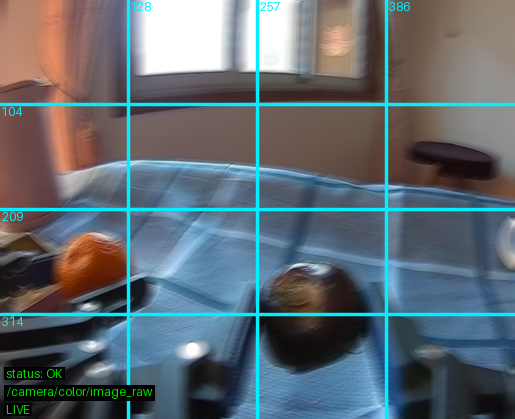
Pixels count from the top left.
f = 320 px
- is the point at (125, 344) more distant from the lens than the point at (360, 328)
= yes
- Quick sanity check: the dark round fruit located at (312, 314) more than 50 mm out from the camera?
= yes
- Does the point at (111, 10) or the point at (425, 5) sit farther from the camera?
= point at (425, 5)
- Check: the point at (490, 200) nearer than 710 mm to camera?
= yes
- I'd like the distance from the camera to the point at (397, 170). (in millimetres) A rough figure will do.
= 2188
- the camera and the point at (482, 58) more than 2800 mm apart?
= no
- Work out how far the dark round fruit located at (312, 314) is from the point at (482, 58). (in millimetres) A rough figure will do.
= 2442
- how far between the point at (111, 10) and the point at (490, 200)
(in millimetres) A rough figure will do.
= 1306
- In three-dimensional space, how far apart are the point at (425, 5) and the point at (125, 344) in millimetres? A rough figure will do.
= 2711
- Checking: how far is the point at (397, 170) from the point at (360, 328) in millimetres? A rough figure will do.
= 2341
